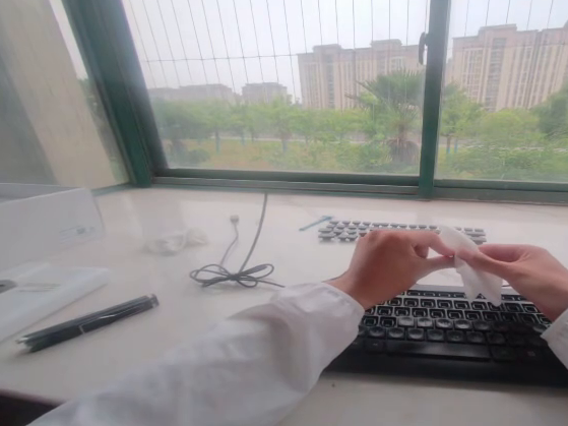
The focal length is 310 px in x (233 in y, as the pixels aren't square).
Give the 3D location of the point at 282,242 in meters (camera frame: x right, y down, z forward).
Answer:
(0.001, 0.072, 0.611)

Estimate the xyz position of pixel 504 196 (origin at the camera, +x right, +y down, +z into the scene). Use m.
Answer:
(0.586, -0.061, 0.727)

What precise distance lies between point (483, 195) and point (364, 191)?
0.346 metres

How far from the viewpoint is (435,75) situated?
0.657 meters

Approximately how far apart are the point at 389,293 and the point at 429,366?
0.283 ft

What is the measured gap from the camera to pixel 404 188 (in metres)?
0.844

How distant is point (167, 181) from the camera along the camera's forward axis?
127.8cm

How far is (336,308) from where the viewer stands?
0.886ft

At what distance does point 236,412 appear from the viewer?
233mm

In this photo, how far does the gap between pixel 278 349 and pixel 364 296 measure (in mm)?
88

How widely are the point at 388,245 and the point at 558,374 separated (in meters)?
0.202

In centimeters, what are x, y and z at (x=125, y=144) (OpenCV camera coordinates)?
(-48.0, -29.1, 121.3)

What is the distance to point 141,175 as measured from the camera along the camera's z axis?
1.279 metres

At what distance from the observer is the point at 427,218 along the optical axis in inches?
25.82

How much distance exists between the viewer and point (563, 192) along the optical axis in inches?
26.09

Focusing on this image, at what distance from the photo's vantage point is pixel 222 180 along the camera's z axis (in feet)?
3.749

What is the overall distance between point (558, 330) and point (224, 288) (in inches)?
15.50
